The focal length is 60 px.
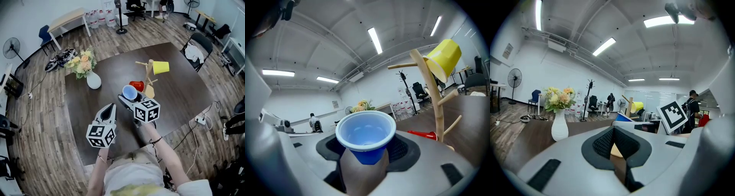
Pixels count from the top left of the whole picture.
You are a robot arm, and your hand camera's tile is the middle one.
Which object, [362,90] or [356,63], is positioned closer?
[356,63]

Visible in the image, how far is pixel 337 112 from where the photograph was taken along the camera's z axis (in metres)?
3.813

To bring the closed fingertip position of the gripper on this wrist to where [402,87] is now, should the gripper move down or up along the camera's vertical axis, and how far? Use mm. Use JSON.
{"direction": "up", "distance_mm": 739}

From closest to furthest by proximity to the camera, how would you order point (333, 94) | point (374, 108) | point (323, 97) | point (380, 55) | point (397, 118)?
point (374, 108) → point (397, 118) → point (380, 55) → point (323, 97) → point (333, 94)

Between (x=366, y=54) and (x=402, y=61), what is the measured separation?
2.052 m

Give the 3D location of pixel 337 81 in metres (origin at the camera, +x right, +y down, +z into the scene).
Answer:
(-1.554, -1.002, 2.766)

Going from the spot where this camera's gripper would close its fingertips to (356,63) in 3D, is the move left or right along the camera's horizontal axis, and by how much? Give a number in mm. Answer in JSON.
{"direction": "left", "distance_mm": 561}

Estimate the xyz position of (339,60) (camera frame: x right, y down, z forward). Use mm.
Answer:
(-1303, -1885, 2213)

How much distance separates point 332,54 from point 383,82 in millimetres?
2847

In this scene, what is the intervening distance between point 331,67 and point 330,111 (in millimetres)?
2652

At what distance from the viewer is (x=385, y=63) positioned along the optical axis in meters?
2.636

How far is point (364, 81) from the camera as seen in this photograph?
11.817 ft

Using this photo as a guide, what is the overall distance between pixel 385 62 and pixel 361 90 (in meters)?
2.171

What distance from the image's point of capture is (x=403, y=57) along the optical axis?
2.560 meters

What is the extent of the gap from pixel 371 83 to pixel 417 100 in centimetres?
274.4

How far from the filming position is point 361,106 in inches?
14.19

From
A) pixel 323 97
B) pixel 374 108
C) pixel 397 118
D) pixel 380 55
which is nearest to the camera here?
pixel 374 108

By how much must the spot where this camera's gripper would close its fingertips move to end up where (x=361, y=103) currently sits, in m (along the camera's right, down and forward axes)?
(-0.029, -0.035, 0.269)

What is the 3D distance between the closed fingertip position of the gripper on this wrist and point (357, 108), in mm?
250

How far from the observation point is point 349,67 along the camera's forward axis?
2.973 metres

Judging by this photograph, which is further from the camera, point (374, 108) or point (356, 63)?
point (356, 63)

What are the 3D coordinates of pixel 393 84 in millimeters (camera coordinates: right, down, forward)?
(1416, -895, 2941)

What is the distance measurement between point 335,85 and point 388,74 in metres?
3.437

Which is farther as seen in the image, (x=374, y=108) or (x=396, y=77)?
(x=396, y=77)

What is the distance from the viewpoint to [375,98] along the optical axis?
337.9cm

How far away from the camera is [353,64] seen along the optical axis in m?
2.922

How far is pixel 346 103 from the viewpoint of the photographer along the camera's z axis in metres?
4.311
